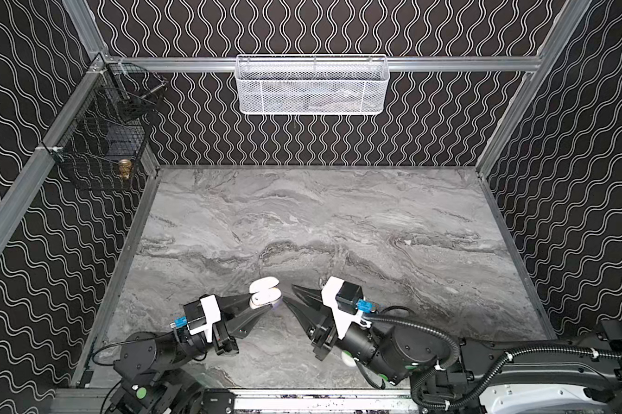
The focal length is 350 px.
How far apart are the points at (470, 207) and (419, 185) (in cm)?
17.2
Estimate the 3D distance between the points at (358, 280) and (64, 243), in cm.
73.8
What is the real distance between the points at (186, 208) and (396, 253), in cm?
67.6
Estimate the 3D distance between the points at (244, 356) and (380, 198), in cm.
64.0
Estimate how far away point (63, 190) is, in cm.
79.7
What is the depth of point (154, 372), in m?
0.520
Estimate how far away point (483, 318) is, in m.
0.893
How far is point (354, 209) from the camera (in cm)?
112.6
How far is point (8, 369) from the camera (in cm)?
64.9
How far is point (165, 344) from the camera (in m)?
0.517
